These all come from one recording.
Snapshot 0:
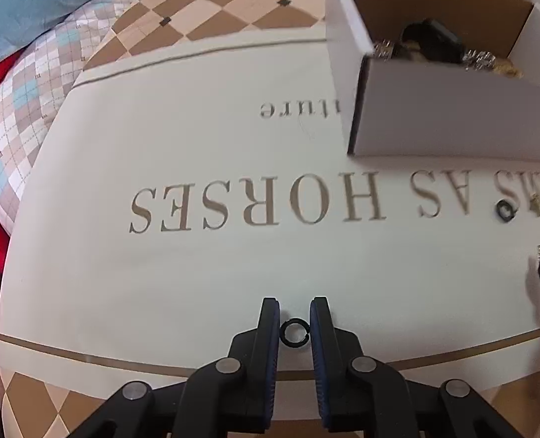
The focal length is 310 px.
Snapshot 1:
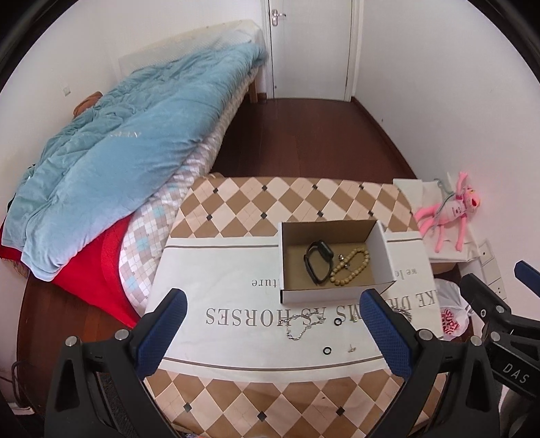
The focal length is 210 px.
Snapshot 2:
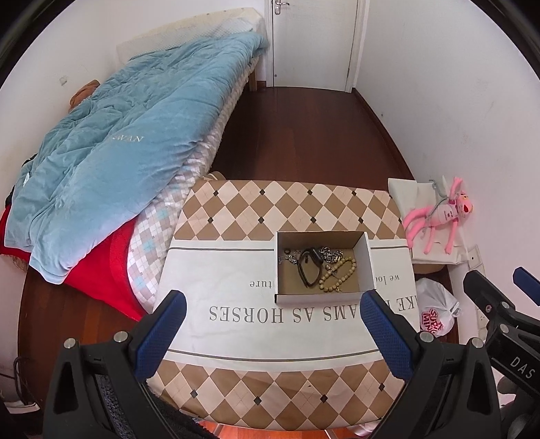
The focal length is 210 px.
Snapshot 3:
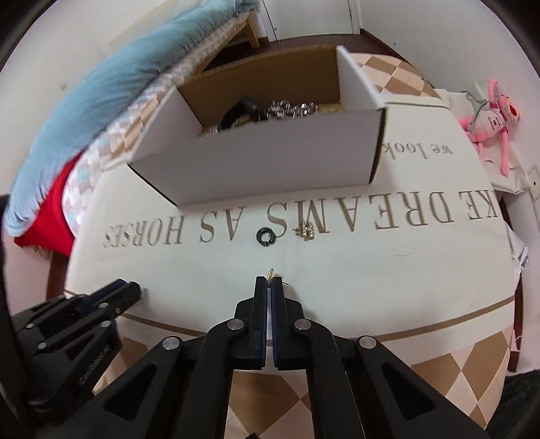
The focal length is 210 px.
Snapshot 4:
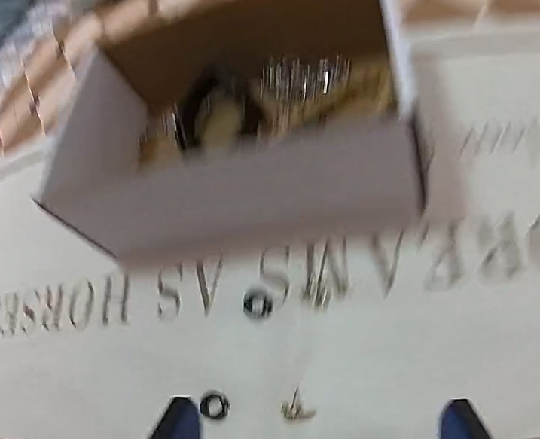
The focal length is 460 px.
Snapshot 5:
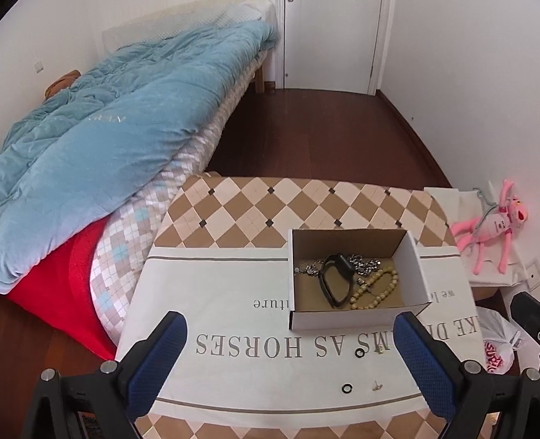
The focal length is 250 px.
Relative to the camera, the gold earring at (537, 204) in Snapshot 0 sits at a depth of 13.8 cm.
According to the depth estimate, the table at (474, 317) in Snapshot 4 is 18.0 cm from the camera.
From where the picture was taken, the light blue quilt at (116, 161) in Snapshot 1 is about 36.4 cm away.
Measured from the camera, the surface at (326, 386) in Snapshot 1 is 23.6 cm away.
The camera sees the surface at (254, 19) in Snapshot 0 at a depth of 23.0 cm.
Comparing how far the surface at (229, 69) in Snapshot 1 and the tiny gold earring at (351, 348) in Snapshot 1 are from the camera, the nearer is the tiny gold earring at (351, 348) in Snapshot 1.
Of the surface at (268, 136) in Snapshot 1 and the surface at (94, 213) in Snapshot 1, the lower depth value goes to the surface at (94, 213) in Snapshot 1.
